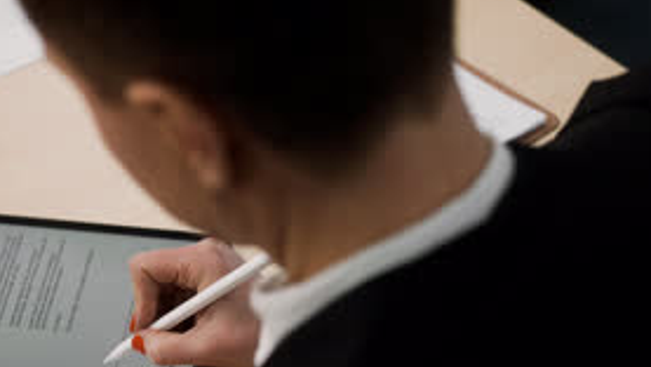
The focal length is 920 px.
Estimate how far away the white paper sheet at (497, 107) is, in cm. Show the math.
Endpoints: (455, 67), (549, 121)
True size ~ 11.6 cm
Size in the image = sqrt((549 - 455)**2 + (121 - 67)**2) = 108 px
Distance from the camera = focal length * true size / size in the image = 920 * 11.6 / 108 = 98.8 cm
